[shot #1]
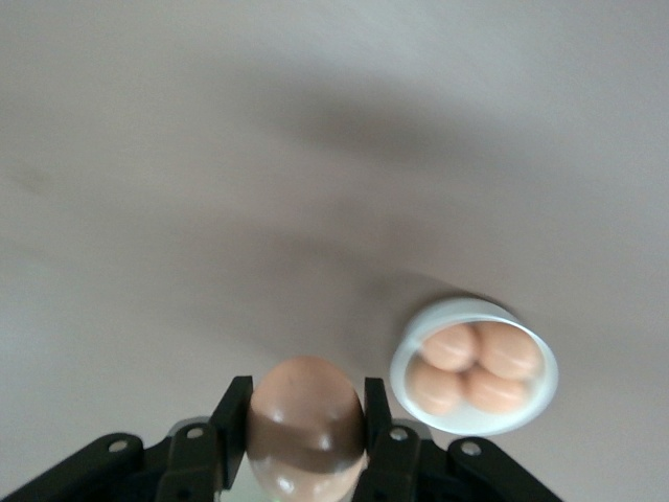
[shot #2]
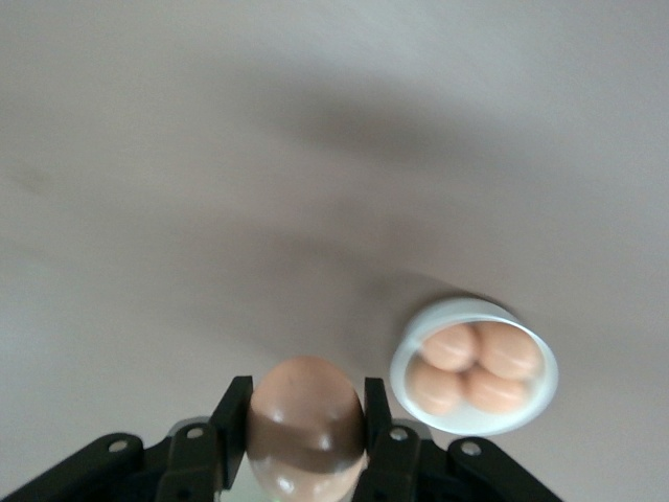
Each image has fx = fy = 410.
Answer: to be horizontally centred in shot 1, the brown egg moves left.
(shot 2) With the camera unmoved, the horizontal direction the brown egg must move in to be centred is left.
